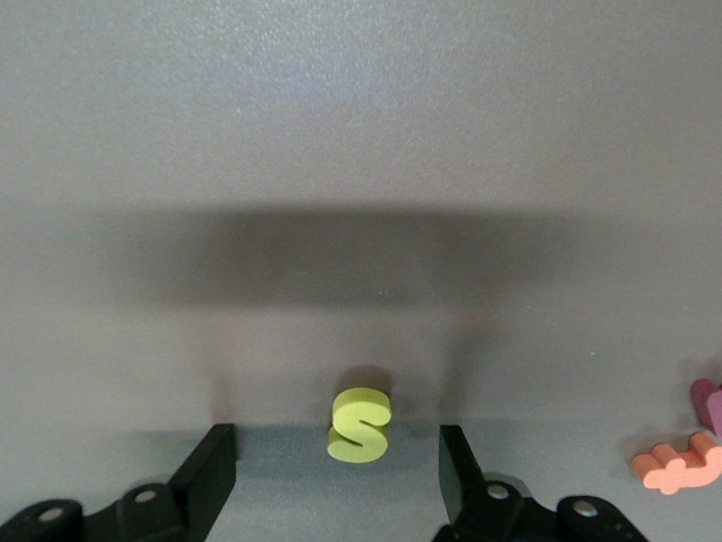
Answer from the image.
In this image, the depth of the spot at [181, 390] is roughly 14.0 cm.
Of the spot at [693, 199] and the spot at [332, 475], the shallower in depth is the spot at [693, 199].
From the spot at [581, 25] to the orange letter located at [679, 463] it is 15.2 cm.
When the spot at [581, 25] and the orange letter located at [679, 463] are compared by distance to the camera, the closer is the spot at [581, 25].
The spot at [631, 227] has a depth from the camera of 13.4 cm.
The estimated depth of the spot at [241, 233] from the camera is 12.6 cm.
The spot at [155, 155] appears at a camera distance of 11.8 cm.
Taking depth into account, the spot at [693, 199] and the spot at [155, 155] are 15.9 cm apart.
